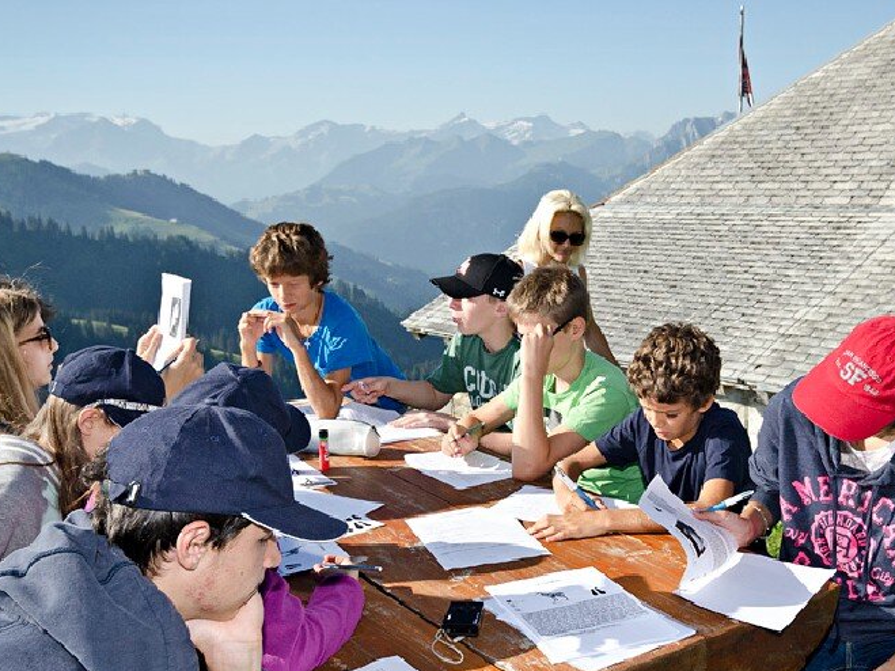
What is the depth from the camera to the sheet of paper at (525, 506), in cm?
394.1
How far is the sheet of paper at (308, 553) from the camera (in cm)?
327.3
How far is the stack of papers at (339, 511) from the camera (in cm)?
387.9
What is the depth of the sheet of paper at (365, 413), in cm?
550.0
